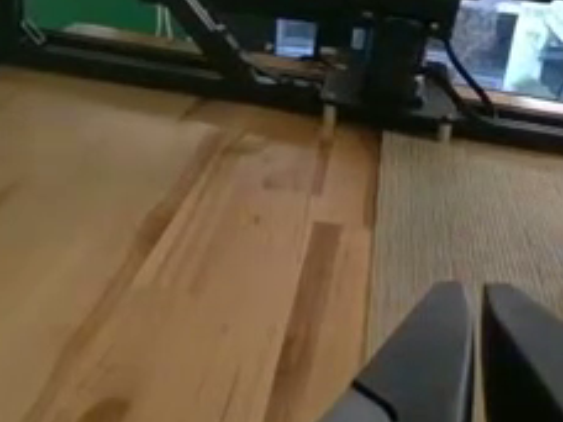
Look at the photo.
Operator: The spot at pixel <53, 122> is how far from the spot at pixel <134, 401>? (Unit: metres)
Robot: Estimated: 0.344 metres.
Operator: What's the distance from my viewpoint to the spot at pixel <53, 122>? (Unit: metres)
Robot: It's roughly 0.652 metres from the lens.
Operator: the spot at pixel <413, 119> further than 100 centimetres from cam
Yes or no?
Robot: no
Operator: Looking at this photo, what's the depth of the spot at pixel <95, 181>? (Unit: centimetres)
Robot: Looks like 56.4 centimetres.
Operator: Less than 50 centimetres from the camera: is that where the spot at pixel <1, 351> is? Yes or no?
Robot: yes
